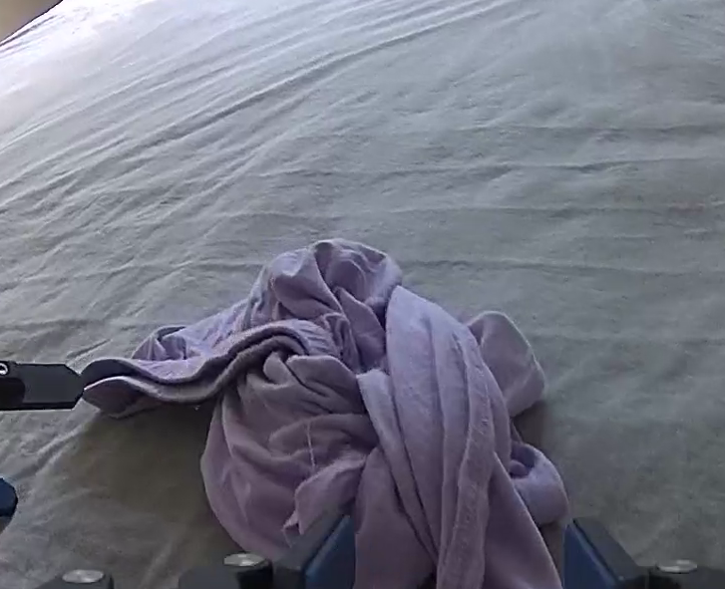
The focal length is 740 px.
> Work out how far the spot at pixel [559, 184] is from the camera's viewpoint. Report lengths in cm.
45.1
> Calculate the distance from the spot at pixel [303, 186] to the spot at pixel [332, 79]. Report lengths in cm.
23.8
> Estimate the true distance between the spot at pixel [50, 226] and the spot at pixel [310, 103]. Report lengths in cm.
25.6
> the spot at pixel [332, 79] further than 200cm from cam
No
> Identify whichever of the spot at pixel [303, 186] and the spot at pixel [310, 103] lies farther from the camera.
spot at pixel [310, 103]
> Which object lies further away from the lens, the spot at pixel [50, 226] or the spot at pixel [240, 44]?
spot at pixel [240, 44]
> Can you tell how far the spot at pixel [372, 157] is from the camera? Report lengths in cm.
53.8
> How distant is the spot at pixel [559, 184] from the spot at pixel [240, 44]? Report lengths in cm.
60.5
